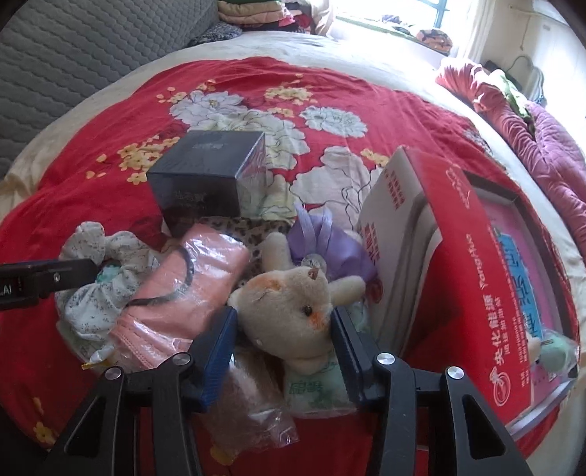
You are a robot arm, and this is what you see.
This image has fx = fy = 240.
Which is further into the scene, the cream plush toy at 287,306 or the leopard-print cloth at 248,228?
The leopard-print cloth sits farther back.
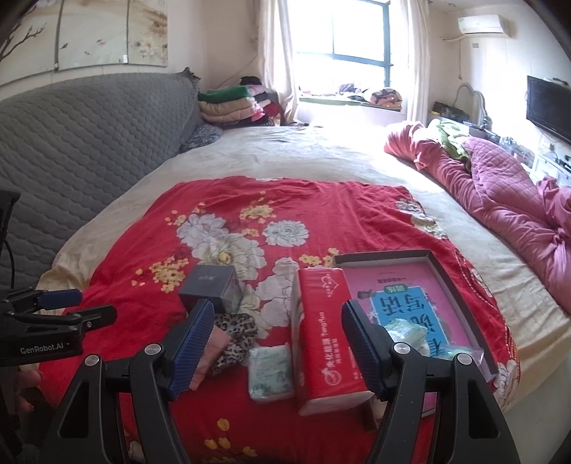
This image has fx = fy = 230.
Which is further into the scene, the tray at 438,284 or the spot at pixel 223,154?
The spot at pixel 223,154 sits farther back.
